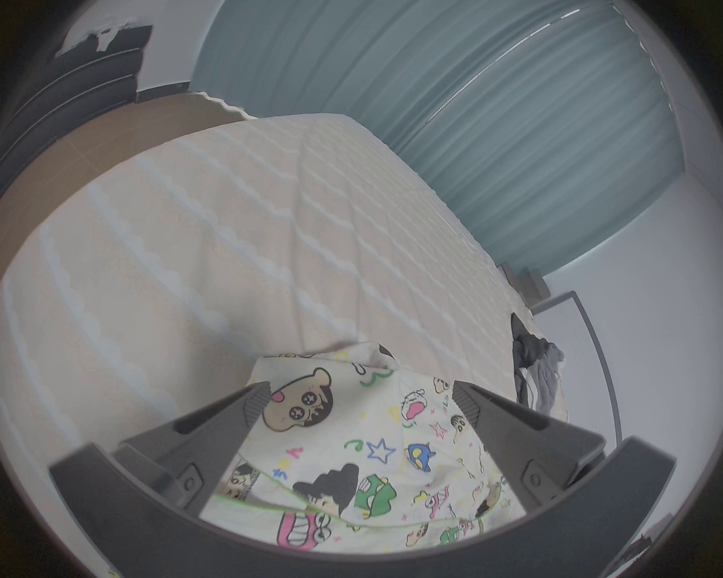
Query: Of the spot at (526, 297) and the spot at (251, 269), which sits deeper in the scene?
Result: The spot at (526, 297)
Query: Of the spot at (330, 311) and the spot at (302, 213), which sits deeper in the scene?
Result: The spot at (302, 213)
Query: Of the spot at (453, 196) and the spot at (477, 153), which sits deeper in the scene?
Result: The spot at (453, 196)
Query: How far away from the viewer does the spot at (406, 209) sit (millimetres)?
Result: Around 520 millimeters
